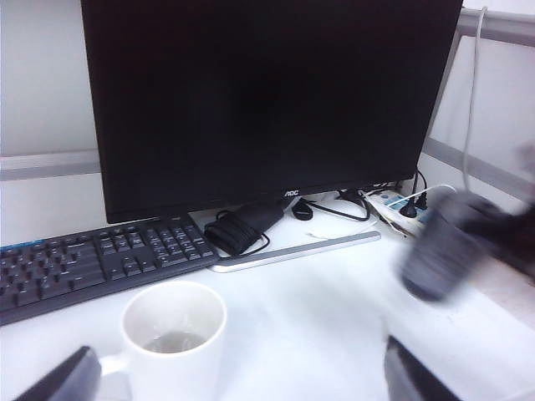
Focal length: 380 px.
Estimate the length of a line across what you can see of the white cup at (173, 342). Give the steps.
Actual span: about 8.0 cm
Endpoints: (121, 335), (222, 350)
Span in pixels = sqrt((222 - 121)^2 + (350 - 335)^2) = 102 px
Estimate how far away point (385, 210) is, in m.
0.746
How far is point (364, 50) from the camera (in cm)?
53.8
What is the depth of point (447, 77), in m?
0.839
